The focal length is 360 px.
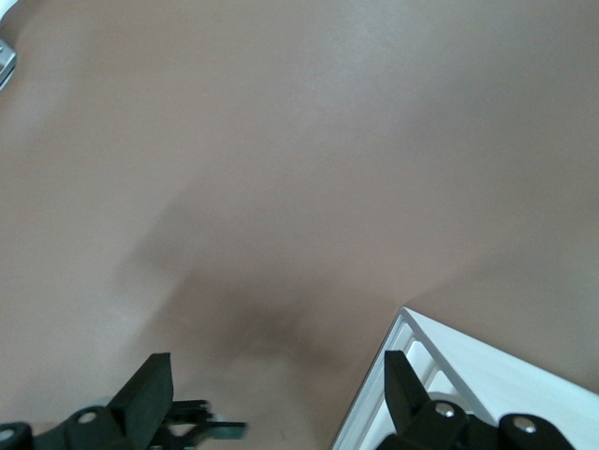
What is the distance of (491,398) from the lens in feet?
1.028

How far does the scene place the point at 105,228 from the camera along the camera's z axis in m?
0.517

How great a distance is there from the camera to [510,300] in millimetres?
524

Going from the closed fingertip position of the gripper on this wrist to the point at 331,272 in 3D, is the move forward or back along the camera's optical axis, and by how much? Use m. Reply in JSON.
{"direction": "forward", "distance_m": 0.357}

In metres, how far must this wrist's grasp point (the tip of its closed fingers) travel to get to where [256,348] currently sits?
0.396

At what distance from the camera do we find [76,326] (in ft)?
1.756

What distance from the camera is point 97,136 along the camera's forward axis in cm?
50.0

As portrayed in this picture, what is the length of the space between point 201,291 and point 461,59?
48.1 cm

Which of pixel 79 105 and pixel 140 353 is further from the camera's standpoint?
pixel 140 353

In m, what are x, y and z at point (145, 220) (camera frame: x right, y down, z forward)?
(-0.223, -0.008, 0.515)

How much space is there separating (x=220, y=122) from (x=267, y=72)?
0.301ft

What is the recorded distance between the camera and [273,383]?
54.3 centimetres

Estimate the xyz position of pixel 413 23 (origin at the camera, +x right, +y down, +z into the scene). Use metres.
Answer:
(0.147, -0.268, 0.475)

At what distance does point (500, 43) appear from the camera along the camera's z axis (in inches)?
18.77

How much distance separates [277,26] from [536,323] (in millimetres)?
558

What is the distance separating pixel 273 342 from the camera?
1.756ft

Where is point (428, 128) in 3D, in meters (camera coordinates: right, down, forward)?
(0.172, -0.133, 0.493)

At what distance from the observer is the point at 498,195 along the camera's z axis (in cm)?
50.3

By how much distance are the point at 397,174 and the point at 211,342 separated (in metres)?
0.362

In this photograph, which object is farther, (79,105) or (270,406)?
(270,406)

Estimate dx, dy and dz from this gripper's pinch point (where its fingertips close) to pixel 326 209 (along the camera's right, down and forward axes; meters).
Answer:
(0.045, -0.083, 0.345)

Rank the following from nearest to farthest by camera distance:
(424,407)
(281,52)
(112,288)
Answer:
(424,407)
(281,52)
(112,288)

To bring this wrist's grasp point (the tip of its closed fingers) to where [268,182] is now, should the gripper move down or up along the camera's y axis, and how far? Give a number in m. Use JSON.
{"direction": "up", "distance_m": 0.121}

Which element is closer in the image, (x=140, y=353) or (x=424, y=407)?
(x=424, y=407)

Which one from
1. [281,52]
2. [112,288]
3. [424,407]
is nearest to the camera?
[424,407]

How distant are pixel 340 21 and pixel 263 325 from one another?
43.4 cm

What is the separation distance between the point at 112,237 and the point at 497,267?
1.820ft
